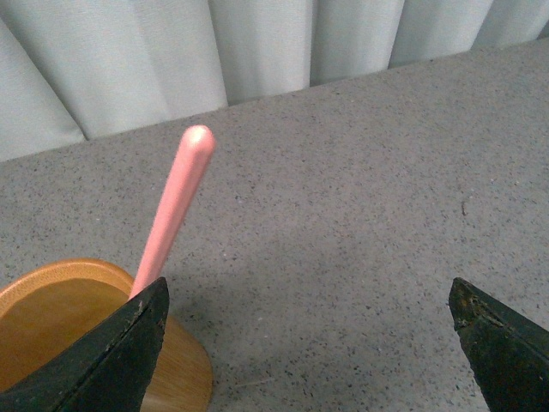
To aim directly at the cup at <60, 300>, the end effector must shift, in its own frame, down.
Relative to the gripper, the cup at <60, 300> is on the left.
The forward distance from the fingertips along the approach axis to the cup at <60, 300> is 1.7 in.
